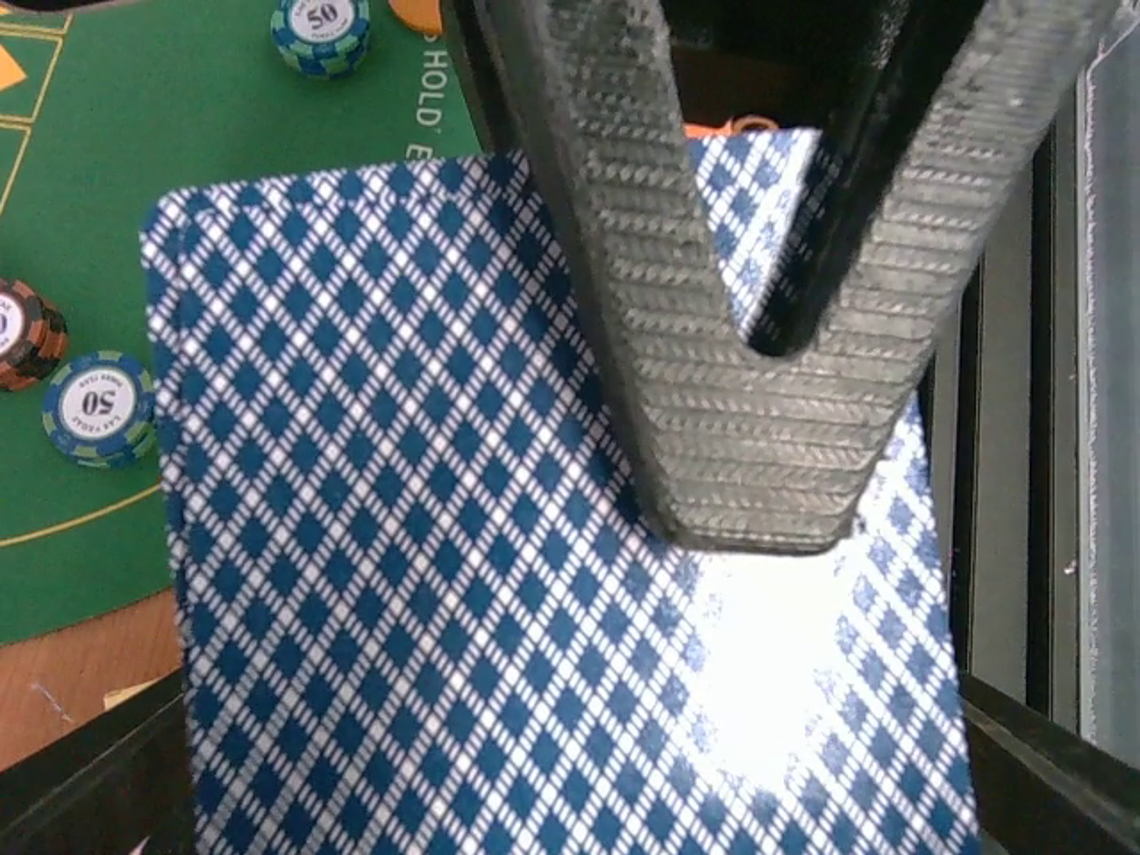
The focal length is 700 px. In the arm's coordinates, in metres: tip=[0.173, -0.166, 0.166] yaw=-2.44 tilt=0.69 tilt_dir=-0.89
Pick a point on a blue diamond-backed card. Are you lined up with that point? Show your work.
Blue diamond-backed card: at (453, 654)
Going straight down, the gripper lands at: (568, 681)
Offset right in the picture ≈ -0.010 m
Offset up in the picture ≈ 0.006 m
Picture right, in the arm's axes = (cos(yaw), sin(yaw)) = (cos(-2.44), sin(-2.44)) = (-0.764, -0.645)
Picture up, in the arm's axes = (-sin(yaw), cos(yaw)) = (0.645, -0.764)
Move = offset right × picture right + offset up × picture up = -0.010 × (-0.764, -0.645) + 0.006 × (0.645, -0.764) = (0.012, 0.002) m
New position = tip + move = (0.173, -0.166) + (0.012, 0.002) = (0.185, -0.164) m
Distance to move = √(0.012² + 0.002²) = 0.012 m
Lined up (within 0.02 m)? 0.012 < 0.02, so yes
